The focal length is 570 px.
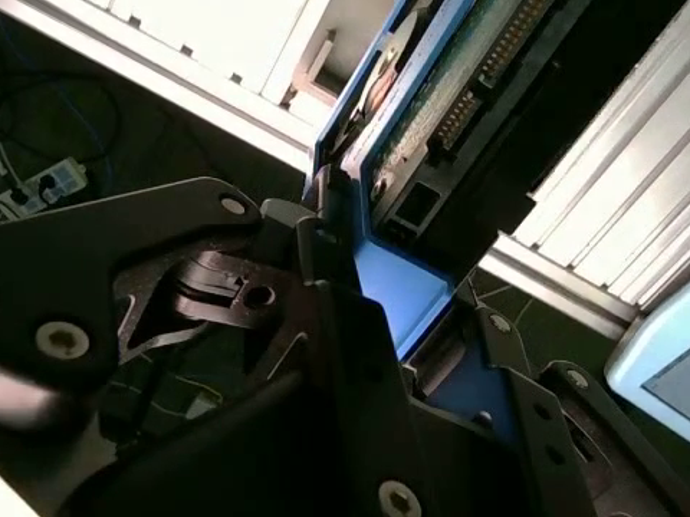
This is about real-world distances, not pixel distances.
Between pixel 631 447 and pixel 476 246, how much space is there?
5.2 centimetres

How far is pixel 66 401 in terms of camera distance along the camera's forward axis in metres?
0.06

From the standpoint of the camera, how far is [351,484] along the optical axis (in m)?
0.07

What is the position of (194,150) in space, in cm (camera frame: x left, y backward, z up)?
(34.9, -131.6, 25.2)

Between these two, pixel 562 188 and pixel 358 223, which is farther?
pixel 562 188

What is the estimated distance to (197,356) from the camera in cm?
159.8

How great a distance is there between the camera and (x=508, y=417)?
9.5cm

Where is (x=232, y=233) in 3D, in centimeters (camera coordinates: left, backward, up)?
(2.1, -10.5, 0.5)

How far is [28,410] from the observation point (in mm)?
63

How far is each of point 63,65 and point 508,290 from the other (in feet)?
3.93

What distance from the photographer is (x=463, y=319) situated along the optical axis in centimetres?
13.1

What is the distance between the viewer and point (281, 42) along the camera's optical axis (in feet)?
1.34

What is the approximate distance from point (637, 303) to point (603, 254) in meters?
0.07

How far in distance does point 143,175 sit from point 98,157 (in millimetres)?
108

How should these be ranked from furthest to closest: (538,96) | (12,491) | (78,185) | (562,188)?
(78,185), (562,188), (538,96), (12,491)

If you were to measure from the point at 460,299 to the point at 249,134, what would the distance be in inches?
13.29

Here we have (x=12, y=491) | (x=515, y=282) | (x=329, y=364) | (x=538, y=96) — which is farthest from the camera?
(x=515, y=282)

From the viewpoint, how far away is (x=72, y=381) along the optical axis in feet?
0.21

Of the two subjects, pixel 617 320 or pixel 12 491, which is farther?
pixel 617 320

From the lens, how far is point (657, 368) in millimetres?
505

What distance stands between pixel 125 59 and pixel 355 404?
0.41 m

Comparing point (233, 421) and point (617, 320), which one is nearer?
point (233, 421)

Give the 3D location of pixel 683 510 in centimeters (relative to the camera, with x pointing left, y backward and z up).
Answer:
(-5.6, -9.4, -4.2)
